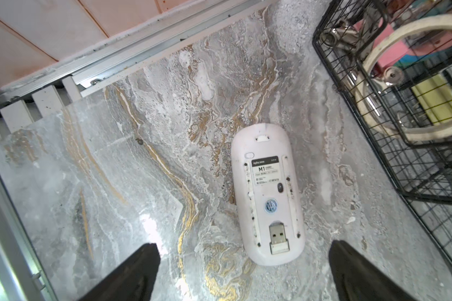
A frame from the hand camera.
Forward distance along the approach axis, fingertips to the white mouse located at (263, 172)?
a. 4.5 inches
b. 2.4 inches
b.
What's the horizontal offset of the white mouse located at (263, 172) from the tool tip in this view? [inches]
Right by 0.6 inches
